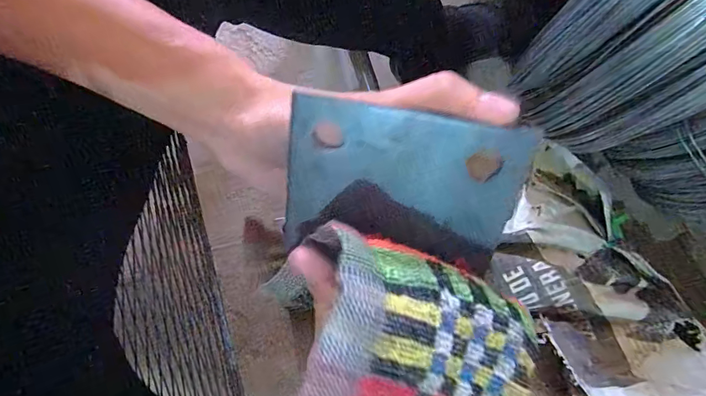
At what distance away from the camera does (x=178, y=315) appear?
0.42 m

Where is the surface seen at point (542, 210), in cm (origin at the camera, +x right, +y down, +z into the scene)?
(23.6, 1.5, 51.2)

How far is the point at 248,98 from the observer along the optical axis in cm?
19.3

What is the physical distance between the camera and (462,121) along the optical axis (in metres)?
0.17

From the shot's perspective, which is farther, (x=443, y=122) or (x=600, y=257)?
(x=600, y=257)

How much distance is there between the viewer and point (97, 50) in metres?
0.20

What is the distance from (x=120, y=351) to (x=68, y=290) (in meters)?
0.09

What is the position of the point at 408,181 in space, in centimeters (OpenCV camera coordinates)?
(2.4, -0.7, 18.0)

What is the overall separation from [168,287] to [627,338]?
0.52m

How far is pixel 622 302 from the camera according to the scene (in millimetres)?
481

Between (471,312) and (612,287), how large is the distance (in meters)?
0.43

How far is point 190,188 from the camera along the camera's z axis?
1.216ft

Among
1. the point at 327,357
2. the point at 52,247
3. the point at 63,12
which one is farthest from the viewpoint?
the point at 52,247

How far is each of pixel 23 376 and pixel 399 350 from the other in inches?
17.54

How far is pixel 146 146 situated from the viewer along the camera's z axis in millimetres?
445

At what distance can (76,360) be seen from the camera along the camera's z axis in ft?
1.41

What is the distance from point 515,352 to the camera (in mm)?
167

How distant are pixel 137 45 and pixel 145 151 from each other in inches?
10.96

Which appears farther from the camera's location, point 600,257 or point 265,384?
point 600,257

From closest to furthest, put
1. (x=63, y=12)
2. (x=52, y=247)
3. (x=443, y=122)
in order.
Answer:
(x=443, y=122) → (x=63, y=12) → (x=52, y=247)

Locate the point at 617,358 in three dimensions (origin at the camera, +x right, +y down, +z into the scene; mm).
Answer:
(304, 184, 473)

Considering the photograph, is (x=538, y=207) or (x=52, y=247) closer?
(x=52, y=247)

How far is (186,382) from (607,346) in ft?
1.57
